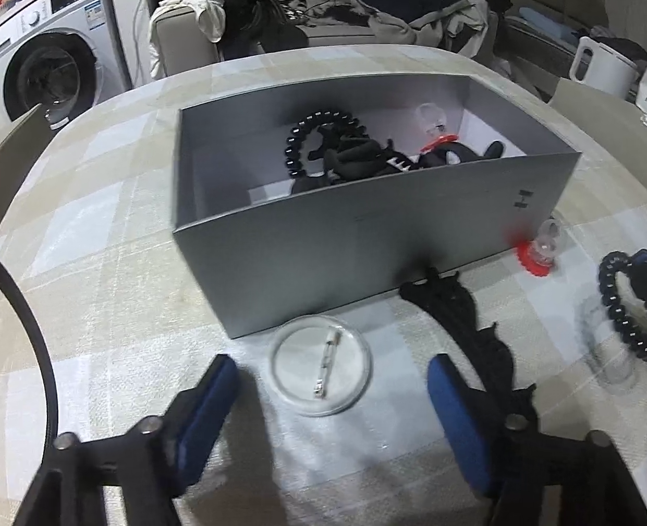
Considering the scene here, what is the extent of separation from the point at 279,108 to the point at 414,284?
0.113 metres

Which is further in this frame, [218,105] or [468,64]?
[468,64]

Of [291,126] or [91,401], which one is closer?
[91,401]

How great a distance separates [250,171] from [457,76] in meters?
0.145

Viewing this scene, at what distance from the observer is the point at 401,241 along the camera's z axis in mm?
117

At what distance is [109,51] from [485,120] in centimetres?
127.8

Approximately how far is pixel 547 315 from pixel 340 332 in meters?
0.105

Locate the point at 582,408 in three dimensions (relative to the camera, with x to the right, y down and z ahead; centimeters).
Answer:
(11.7, 6.4, 9.8)

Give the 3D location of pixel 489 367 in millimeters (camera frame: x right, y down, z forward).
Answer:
(65, 40, 108)

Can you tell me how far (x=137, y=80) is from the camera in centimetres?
95.7

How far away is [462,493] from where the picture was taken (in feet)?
0.281

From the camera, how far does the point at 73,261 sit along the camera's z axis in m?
0.162

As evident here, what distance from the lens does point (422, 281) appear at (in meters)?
0.143

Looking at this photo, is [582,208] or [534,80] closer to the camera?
[582,208]

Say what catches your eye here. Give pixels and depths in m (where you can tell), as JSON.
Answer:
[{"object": "grey open box", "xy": [374, 241], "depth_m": 0.112}, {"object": "black hair clip", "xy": [467, 314], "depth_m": 0.125}, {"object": "pin", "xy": [325, 366], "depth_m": 0.120}, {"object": "black bead bracelet", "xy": [316, 136]}, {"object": "red-based clear ring", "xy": [434, 123]}, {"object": "white kettle", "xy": [603, 63]}]

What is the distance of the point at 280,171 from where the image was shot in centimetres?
18.5

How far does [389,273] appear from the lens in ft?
0.430

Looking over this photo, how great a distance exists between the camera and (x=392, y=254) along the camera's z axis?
0.400 feet
